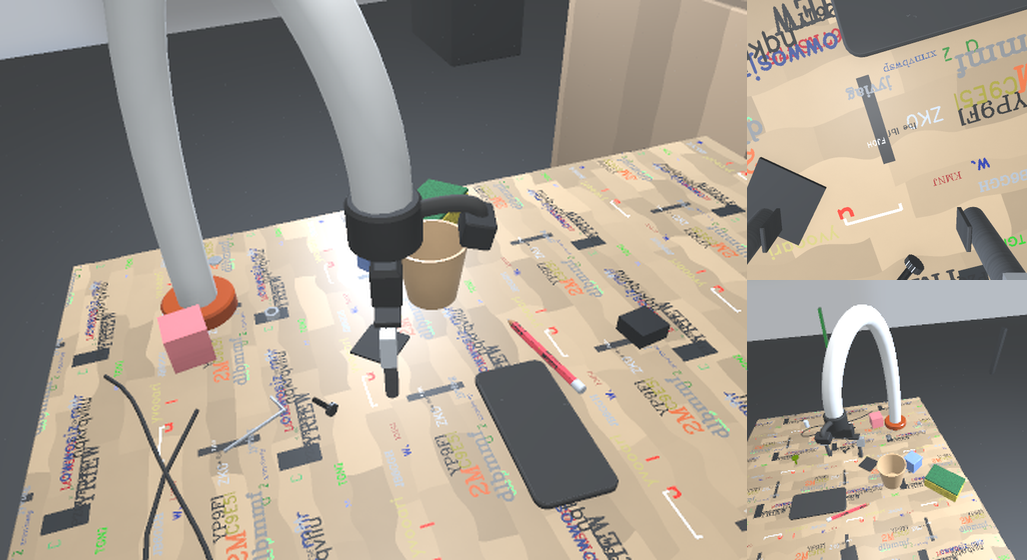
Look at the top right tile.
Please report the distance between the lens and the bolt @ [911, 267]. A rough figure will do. around 20 cm
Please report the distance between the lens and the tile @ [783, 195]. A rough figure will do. around 20 cm
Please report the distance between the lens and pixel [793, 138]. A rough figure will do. around 20 cm
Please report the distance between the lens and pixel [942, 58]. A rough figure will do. around 18 cm
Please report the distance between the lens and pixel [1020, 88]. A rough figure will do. around 19 cm
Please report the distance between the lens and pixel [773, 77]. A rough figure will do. around 19 cm
